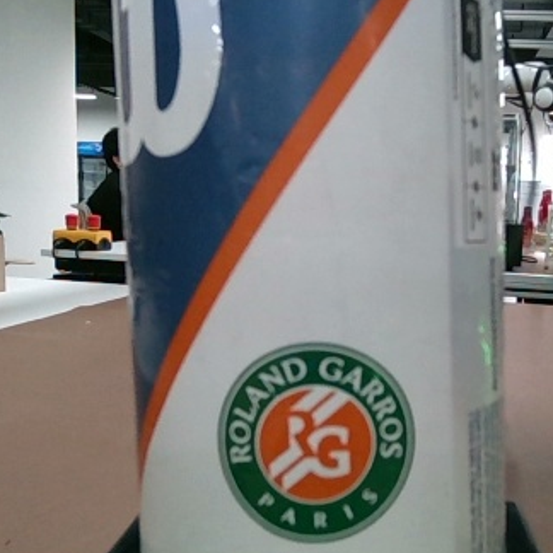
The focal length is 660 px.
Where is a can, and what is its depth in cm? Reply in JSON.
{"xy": [311, 292], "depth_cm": 9.3}
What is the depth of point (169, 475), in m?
0.10
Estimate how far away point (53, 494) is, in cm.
35.0
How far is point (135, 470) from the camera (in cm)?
38.6
